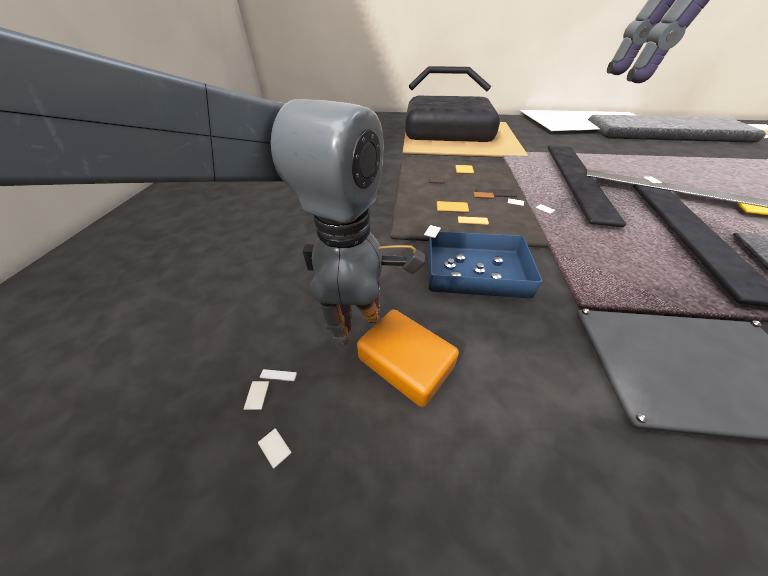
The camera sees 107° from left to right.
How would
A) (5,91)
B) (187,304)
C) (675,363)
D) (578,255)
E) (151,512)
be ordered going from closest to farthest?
(5,91), (151,512), (675,363), (187,304), (578,255)

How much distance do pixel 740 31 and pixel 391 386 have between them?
2.21 metres

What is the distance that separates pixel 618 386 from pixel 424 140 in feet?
3.76

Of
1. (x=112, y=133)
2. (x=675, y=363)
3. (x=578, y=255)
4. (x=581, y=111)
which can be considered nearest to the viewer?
(x=112, y=133)

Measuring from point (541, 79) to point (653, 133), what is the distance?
58.3cm

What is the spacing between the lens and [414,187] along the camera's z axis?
36.12 inches

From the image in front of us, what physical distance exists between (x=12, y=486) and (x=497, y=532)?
2.013 ft

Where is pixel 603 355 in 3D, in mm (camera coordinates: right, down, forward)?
(374, 115, 483)

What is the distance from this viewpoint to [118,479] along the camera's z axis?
14.59 inches

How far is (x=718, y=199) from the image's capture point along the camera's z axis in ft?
2.84

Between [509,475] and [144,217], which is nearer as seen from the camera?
[509,475]

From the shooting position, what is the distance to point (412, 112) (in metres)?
1.18

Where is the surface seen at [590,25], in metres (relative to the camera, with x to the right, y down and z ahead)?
(0.949, -1.206, 1.303)

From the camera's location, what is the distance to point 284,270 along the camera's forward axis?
66.1 centimetres

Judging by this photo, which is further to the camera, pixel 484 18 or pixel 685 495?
pixel 484 18

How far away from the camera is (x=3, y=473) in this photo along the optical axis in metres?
0.38

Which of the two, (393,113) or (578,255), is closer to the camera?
(578,255)

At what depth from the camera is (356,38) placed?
1418mm

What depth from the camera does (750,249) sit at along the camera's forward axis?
2.197 ft

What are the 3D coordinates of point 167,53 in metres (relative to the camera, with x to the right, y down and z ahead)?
(-0.771, -0.835, 1.009)

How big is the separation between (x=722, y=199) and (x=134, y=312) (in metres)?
1.53

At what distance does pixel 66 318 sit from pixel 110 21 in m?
0.88

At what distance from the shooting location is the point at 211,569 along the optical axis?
0.31 m
